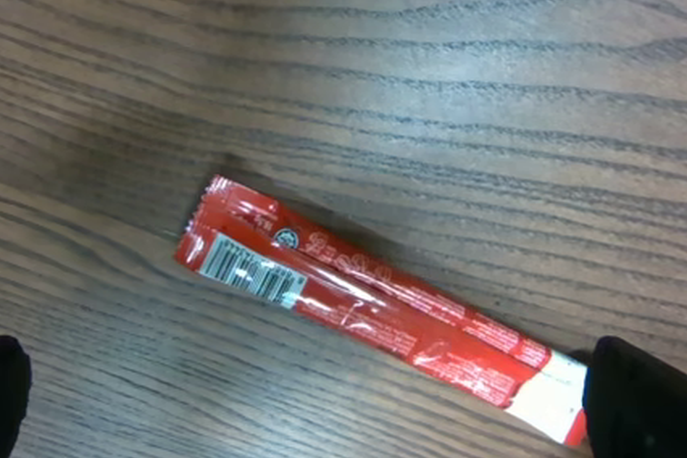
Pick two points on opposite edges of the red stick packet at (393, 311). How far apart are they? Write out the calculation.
Physical span ≈ 2.6 cm
Endpoints: (377, 347), (410, 277)
Span in pixels = √((410 − 377)² + (347 − 277)²) = 77 px
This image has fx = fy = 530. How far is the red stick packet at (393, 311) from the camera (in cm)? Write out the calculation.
Distance = focal length × physical span ÷ span in pixels = 530 × 2.6 ÷ 77 = 17.9 cm
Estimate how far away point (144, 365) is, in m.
0.186
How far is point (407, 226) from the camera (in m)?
0.176
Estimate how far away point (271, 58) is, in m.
0.166
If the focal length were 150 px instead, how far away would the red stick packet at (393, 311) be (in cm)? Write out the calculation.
Distance = focal length × physical span ÷ span in pixels = 150 × 2.6 ÷ 77 = 5.1 cm
